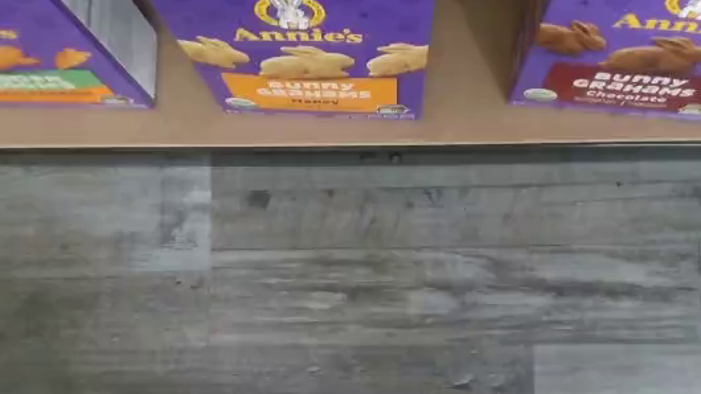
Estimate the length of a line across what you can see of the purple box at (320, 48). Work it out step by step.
Actual size ≈ 13.4 cm
Edges: (183, 48), (427, 48)
Size in the image = 427 − 183 = 244 px
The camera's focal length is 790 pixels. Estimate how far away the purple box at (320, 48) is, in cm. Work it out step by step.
Distance = focal length × actual size ÷ size in the image = 790 × 13.4 ÷ 244 = 43.4 cm
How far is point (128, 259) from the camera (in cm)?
62.3
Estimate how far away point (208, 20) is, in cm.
40.1
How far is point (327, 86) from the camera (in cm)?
48.5
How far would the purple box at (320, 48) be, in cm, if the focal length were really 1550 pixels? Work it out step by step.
Distance = focal length × actual size ÷ size in the image = 1550 × 13.4 ÷ 244 = 85.1 cm
